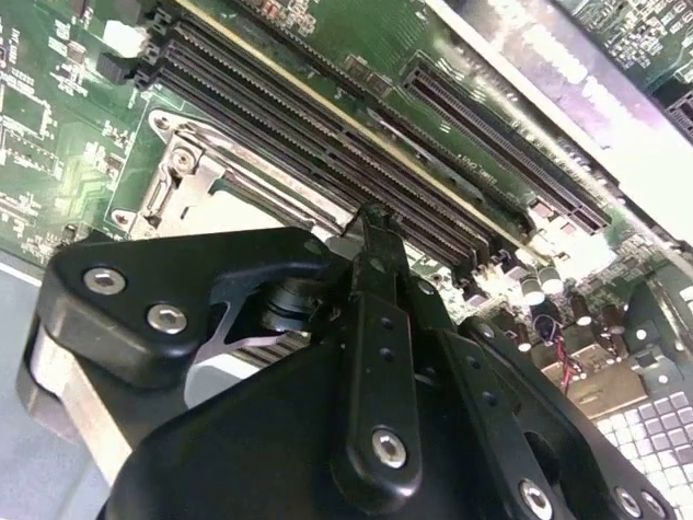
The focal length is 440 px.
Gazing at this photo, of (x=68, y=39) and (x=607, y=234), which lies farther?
(x=607, y=234)

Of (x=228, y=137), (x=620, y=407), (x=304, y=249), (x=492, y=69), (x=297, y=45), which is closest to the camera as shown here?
(x=492, y=69)

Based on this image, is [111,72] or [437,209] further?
[437,209]

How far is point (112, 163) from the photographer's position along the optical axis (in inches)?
6.63

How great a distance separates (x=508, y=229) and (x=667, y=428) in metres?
0.10

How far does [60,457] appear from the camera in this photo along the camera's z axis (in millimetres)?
181

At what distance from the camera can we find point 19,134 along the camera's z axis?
16.5 cm

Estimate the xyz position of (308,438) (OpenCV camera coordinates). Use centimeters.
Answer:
(-0.6, 2.7, 6.6)

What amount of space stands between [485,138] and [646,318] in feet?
0.37

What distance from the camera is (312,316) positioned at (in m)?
0.11

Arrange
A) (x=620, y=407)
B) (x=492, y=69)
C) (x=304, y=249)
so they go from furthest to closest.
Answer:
(x=620, y=407), (x=304, y=249), (x=492, y=69)

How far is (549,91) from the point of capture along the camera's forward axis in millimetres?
66

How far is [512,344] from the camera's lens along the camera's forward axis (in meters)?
0.12

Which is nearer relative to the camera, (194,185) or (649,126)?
(649,126)

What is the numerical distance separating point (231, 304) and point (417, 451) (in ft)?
0.16

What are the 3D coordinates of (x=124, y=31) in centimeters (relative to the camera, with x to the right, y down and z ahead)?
(-6.1, -6.3, 11.8)

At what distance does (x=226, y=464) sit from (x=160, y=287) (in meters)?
0.03

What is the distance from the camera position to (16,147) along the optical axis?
0.17 m

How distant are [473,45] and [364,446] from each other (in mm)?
60

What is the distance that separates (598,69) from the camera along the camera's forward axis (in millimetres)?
64

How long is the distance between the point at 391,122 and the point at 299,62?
3.5cm

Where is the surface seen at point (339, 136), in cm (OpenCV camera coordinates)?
(-0.2, -4.2, 14.7)

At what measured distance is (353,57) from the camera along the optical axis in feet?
0.43
